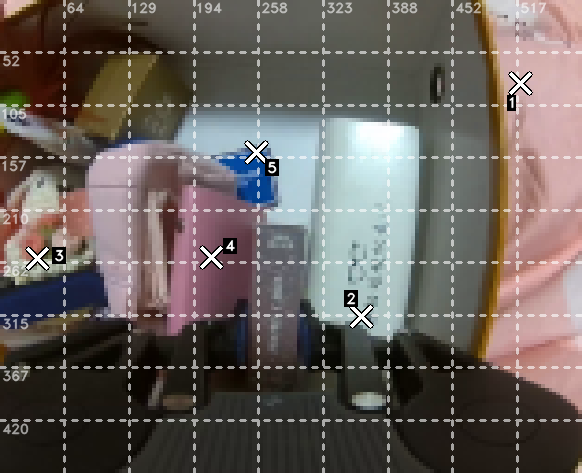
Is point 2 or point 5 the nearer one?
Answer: point 2
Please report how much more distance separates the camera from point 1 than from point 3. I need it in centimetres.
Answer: 3 centimeters
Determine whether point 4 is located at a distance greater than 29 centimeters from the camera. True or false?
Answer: false
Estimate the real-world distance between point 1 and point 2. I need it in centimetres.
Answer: 19 centimeters
